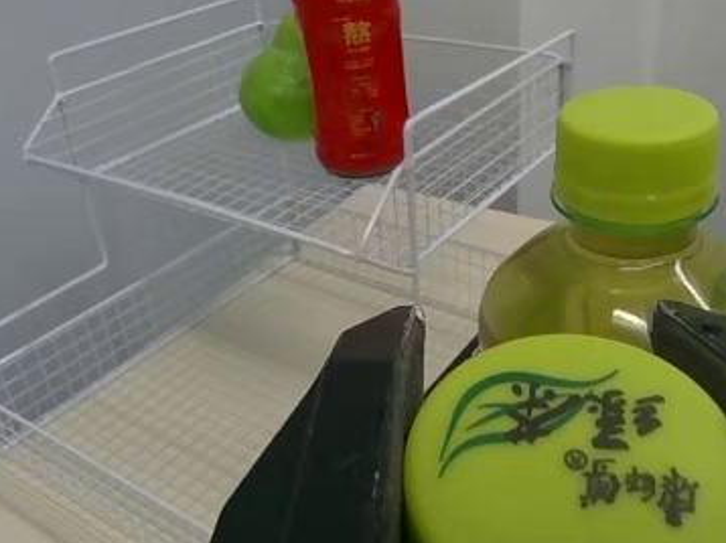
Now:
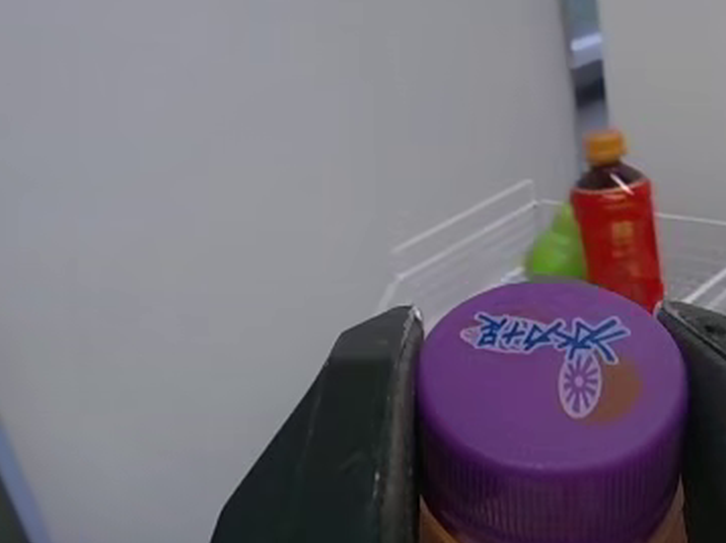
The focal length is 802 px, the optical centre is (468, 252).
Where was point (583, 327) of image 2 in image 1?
moved
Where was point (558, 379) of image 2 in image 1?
moved
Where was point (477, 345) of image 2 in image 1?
moved
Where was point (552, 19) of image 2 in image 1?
out of view
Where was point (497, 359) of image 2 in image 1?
moved
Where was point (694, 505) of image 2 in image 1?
on the gripper
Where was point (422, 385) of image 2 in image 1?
on the gripper
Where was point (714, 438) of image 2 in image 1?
on the gripper
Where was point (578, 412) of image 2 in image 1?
moved
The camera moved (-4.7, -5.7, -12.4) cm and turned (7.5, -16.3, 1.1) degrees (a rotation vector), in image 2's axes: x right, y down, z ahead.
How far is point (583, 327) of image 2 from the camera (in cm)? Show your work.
Match in image 1: it moved, so can't triangulate
Depth: about 9.1 cm
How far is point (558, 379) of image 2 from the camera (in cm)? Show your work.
Match in image 1: it moved, so can't triangulate
Depth: about 8.4 cm
